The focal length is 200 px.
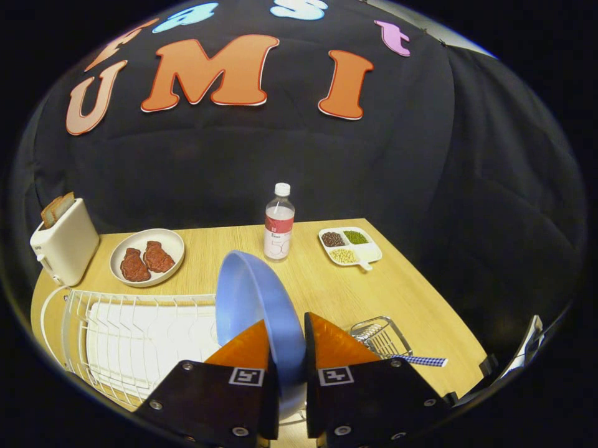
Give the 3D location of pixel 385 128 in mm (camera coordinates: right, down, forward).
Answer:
(297, -373, 575)

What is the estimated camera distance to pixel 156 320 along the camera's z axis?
23.8cm

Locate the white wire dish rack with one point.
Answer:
[134,336]

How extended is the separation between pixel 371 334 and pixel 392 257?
0.286 m

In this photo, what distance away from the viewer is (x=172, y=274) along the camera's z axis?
336mm

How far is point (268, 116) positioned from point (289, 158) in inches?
6.01

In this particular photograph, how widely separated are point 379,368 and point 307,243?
1.491 feet

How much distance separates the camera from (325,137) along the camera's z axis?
0.548 meters

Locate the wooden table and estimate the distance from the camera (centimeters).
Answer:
[415,298], 36.6 centimeters

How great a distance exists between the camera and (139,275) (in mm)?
304

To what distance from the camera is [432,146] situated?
0.588 m

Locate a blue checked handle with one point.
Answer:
[418,360]

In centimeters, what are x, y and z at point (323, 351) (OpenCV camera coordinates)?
(1.3, 7.4, 8.4)

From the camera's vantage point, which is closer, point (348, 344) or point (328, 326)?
point (348, 344)

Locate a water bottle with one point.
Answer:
(280, 224)

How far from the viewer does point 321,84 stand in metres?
0.444

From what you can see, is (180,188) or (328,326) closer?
(328,326)

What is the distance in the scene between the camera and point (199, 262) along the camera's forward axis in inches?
15.66

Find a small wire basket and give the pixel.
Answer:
(381,336)

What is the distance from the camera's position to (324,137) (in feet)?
1.795

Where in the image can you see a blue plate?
(253, 298)

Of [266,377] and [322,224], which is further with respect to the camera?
[322,224]

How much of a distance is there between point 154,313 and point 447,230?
971mm
